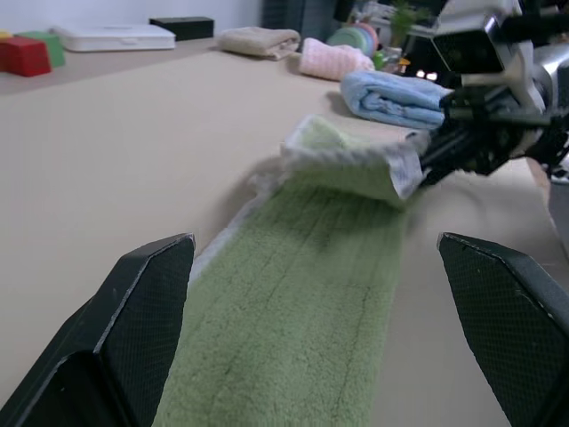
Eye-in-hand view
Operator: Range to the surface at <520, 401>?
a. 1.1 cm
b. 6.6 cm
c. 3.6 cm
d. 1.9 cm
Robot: b
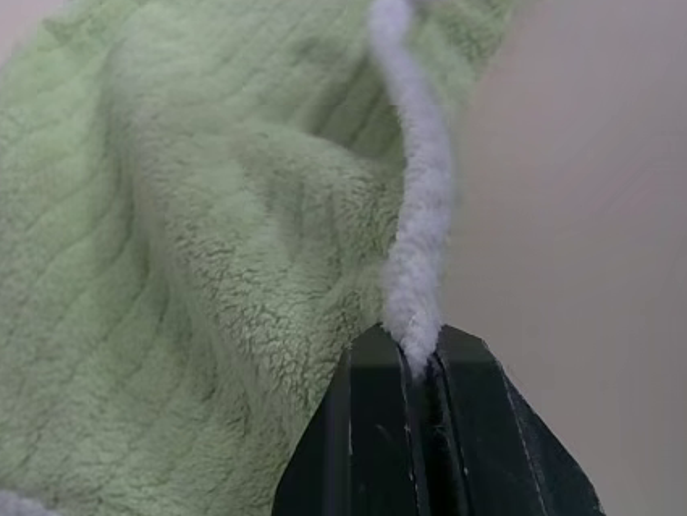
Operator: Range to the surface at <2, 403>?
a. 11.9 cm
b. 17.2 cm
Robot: a
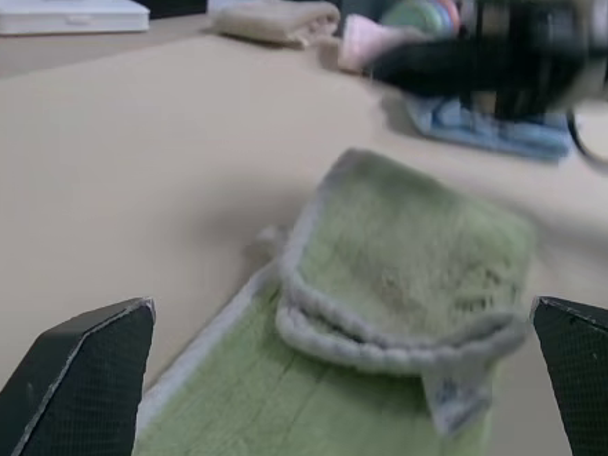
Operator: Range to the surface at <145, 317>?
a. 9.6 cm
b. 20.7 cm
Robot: a
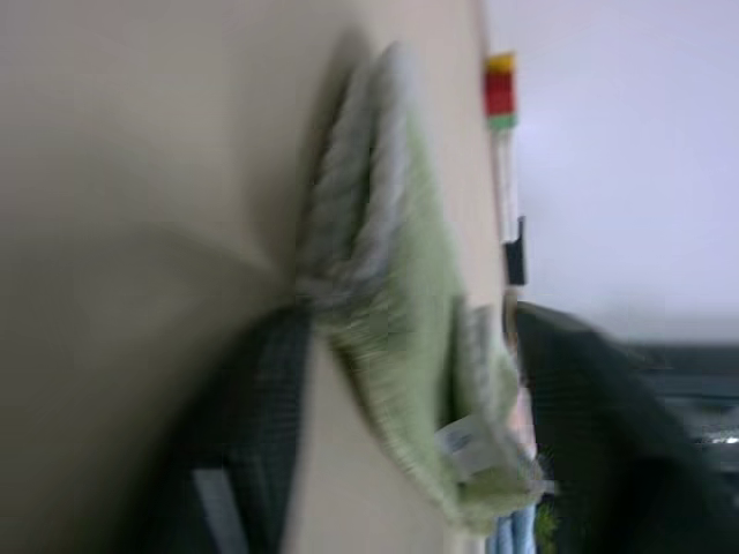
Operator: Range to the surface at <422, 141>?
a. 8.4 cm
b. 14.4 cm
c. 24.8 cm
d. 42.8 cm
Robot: b
